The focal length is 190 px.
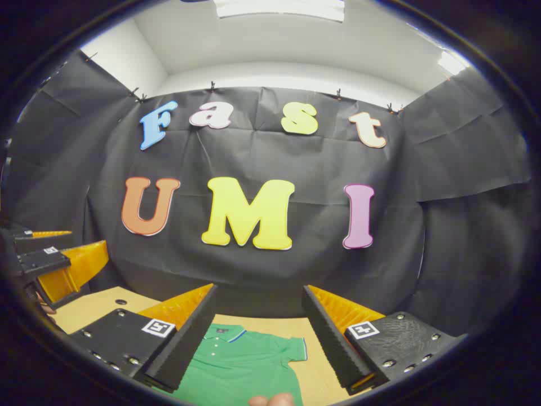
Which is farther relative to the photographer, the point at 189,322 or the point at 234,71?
the point at 234,71

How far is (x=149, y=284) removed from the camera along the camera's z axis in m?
0.58

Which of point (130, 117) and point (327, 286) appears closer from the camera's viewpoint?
point (327, 286)

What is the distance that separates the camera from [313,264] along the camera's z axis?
2.177 feet

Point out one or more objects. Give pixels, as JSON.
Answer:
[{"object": "shirt", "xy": [238, 366]}]

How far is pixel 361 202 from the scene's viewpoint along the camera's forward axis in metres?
0.75

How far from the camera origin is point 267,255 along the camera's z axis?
666mm

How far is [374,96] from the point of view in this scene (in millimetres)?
1181

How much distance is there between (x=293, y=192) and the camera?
2.480ft

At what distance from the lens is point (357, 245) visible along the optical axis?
0.69m

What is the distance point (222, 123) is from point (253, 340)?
1.06 m

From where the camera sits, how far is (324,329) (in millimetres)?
76

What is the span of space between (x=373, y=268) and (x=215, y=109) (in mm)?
1212

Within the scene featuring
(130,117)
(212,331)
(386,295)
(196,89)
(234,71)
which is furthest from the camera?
(234,71)

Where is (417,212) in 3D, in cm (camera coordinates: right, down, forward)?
(82.5, 5.1, 75.8)

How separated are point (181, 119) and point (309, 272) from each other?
1.06 metres

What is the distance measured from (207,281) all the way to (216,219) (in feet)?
0.93

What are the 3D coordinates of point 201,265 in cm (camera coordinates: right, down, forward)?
(-26.6, 27.6, 62.7)
